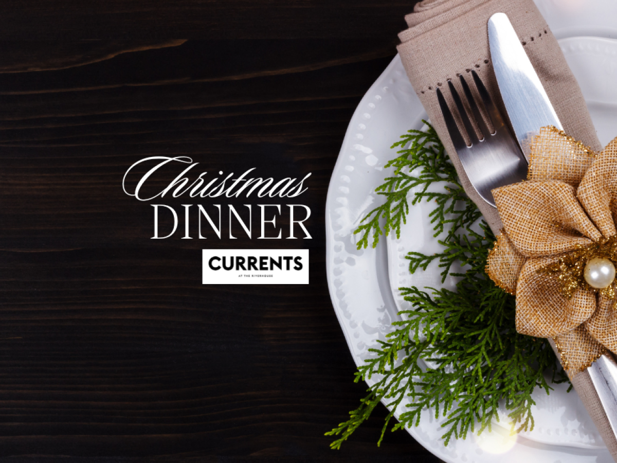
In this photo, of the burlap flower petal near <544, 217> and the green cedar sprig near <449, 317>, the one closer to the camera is the burlap flower petal.
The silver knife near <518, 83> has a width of 0.020 metres.
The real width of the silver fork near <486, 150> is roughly 0.028 metres.
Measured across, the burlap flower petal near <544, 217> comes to 0.050 metres.
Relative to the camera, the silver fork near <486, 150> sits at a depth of 0.248 metres.
